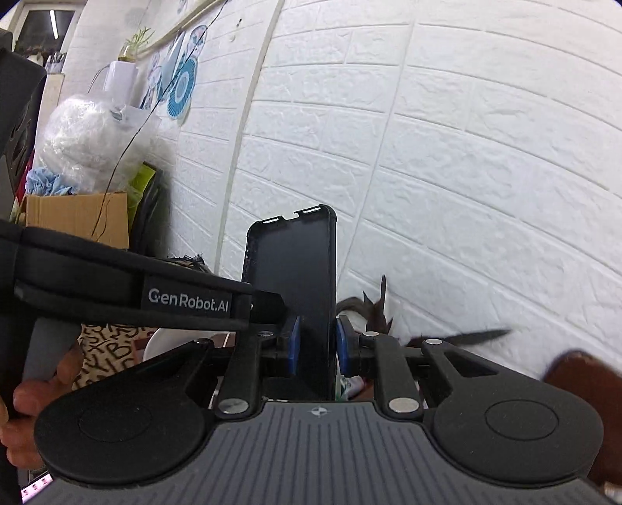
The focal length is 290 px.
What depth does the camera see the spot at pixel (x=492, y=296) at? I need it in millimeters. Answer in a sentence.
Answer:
In camera coordinates, the spot at pixel (x=492, y=296) has a depth of 294mm.
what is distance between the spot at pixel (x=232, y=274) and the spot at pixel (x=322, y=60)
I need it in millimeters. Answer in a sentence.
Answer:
The distance separating the spot at pixel (x=232, y=274) and the spot at pixel (x=322, y=60) is roughly 476mm.
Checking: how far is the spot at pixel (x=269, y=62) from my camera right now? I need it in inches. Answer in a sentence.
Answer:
The distance between the lens and the spot at pixel (x=269, y=62) is 19.8in.
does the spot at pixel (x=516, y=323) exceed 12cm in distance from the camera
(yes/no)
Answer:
Yes
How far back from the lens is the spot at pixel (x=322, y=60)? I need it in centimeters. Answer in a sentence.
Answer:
From the viewpoint of this photo, the spot at pixel (x=322, y=60) is 41.7cm away.
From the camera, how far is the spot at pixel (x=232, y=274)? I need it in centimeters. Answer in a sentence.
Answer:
The range from the camera to the spot at pixel (x=232, y=274) is 63.1cm.
